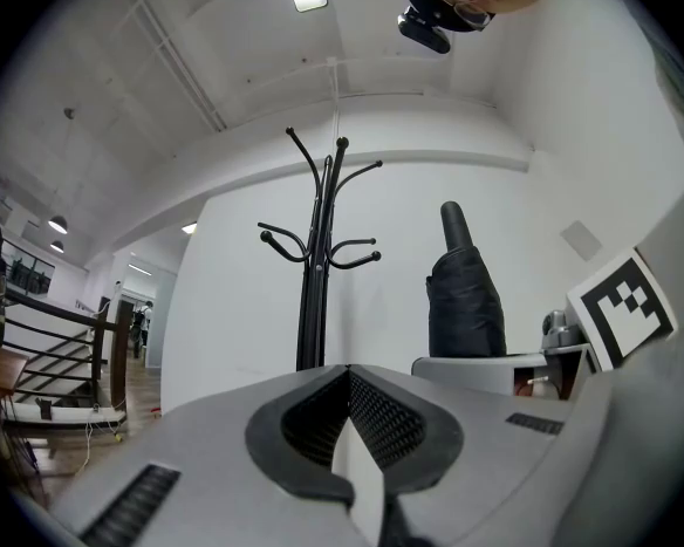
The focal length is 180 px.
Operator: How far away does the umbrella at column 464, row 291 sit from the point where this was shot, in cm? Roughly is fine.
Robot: 13 centimetres
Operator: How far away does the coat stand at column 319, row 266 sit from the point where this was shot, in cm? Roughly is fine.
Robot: 37 centimetres
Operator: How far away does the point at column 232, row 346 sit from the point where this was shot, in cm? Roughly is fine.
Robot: 71 centimetres
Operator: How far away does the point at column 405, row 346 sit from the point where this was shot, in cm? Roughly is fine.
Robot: 57 centimetres
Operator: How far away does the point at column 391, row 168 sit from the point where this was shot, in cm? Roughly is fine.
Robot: 92 centimetres
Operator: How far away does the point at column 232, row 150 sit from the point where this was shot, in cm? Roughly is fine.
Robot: 140 centimetres
